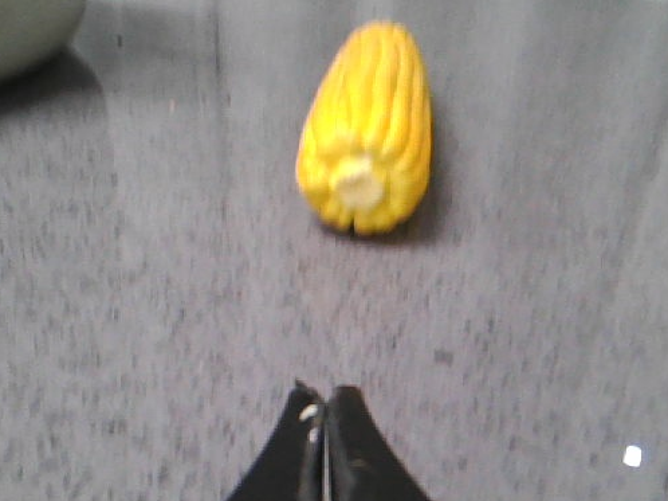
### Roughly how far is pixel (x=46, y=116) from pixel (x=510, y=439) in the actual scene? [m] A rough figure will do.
0.28 m

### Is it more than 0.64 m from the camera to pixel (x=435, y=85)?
No

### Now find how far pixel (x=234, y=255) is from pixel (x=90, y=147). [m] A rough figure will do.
0.11 m

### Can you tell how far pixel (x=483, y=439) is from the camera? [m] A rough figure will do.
0.18 m

